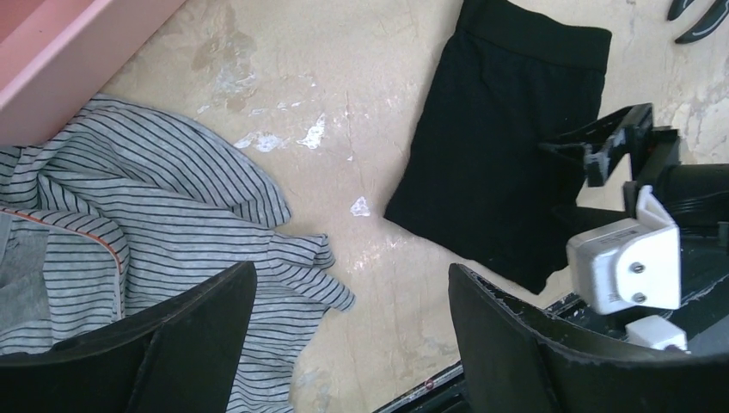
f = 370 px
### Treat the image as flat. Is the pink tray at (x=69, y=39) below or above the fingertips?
The pink tray at (x=69, y=39) appears above the fingertips in the image.

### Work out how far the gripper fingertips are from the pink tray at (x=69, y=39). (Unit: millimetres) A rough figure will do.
Looks like 170 millimeters.

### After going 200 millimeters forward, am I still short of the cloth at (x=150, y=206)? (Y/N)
N.

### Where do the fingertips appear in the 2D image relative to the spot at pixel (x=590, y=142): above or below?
In the 2D image, the fingertips are below the spot at pixel (x=590, y=142).

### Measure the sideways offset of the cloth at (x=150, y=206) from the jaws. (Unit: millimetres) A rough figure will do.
140 millimeters left.

